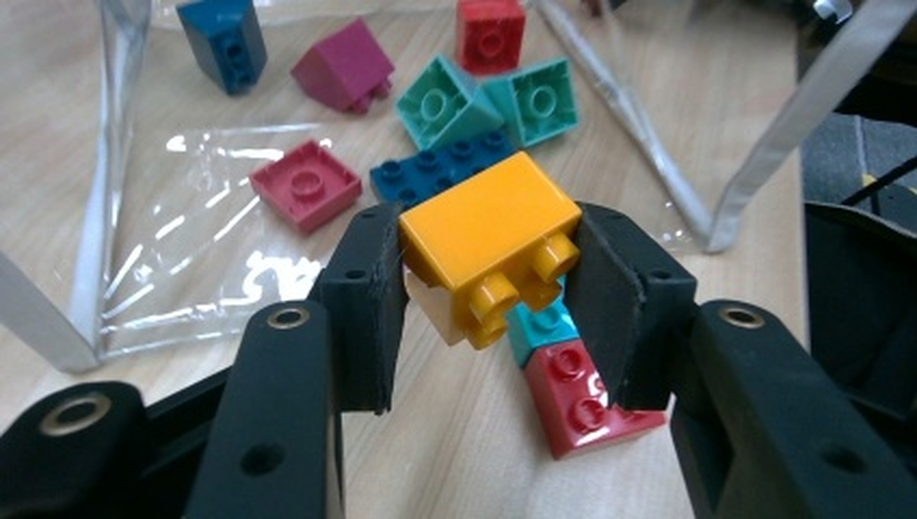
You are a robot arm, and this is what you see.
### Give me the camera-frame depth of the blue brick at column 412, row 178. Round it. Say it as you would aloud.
eight inches

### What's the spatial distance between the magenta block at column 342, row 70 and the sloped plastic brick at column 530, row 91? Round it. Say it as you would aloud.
three inches

